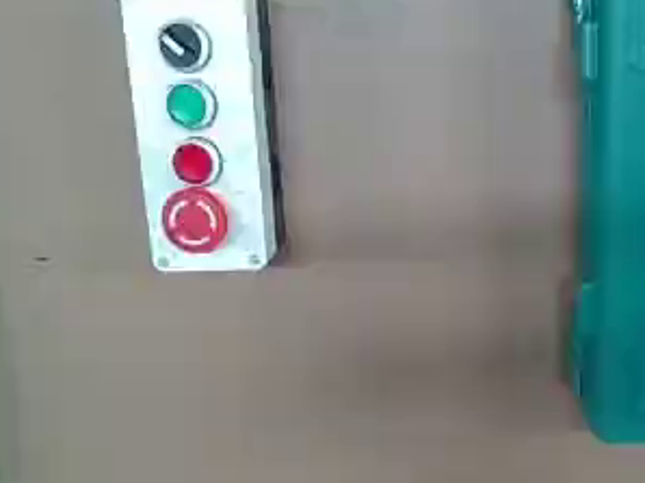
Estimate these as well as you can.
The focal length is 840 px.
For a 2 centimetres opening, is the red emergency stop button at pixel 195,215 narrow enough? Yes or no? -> no
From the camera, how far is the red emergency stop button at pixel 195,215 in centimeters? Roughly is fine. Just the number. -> 50
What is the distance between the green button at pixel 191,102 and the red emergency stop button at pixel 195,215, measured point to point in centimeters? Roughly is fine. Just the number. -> 7
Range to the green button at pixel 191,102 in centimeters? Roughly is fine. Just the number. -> 48
